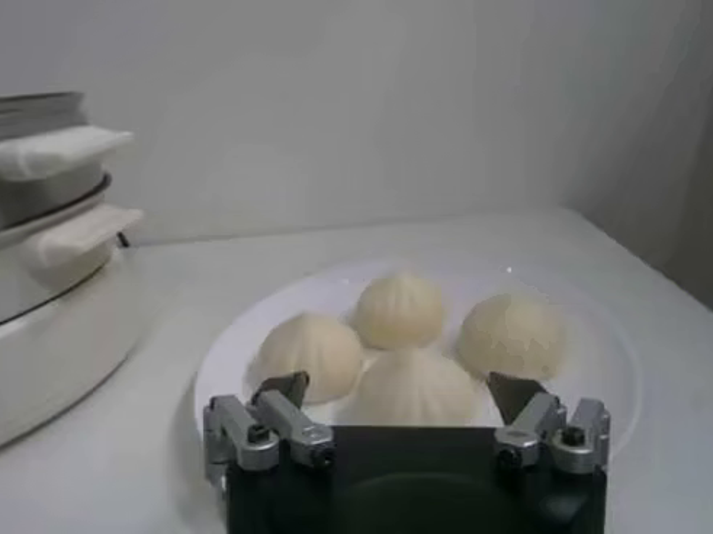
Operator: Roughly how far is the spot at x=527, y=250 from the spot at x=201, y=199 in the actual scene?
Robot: 44.4 cm
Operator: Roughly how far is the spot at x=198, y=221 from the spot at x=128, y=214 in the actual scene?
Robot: 28.3 cm
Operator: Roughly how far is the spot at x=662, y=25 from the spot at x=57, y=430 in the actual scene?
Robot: 74.8 cm
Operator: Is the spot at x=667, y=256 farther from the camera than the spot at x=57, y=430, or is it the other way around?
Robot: the spot at x=667, y=256
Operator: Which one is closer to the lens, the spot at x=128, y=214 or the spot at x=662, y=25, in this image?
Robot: the spot at x=128, y=214
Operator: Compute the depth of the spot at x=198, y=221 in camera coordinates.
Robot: 66.6 cm
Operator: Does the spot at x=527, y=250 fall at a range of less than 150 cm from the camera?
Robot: yes
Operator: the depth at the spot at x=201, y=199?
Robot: 65.3 cm
